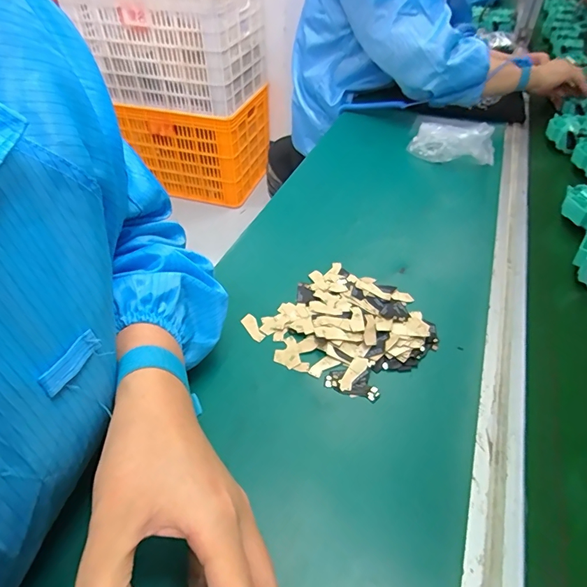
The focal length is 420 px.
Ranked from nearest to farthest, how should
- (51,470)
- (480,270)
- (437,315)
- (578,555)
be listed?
(51,470) → (578,555) → (437,315) → (480,270)

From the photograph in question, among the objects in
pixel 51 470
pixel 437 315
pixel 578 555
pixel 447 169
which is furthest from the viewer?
pixel 447 169

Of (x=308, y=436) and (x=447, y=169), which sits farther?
(x=447, y=169)

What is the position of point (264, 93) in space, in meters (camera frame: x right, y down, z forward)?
(-0.132, -0.908, 1.892)

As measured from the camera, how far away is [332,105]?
0.853 m

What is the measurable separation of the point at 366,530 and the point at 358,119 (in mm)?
717

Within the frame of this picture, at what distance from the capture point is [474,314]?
430 mm

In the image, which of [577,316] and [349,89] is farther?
[349,89]

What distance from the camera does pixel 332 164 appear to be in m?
0.728

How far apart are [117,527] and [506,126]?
874mm

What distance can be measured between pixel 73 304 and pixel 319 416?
0.208 metres

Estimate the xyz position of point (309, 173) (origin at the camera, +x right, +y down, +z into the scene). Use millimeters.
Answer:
(29, -208, 726)

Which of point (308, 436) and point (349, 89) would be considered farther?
point (349, 89)

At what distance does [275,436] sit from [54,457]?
0.163m

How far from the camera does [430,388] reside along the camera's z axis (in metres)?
0.370

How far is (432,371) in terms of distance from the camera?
0.383 metres

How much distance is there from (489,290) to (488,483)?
0.710 feet

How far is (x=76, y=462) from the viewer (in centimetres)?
23.5

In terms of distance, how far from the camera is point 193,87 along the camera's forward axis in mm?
1583

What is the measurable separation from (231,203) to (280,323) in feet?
4.963

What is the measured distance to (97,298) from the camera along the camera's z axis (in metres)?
0.245

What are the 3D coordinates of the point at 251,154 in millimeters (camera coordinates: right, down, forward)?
(-191, -640, 1914)

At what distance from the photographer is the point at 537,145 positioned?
777 mm
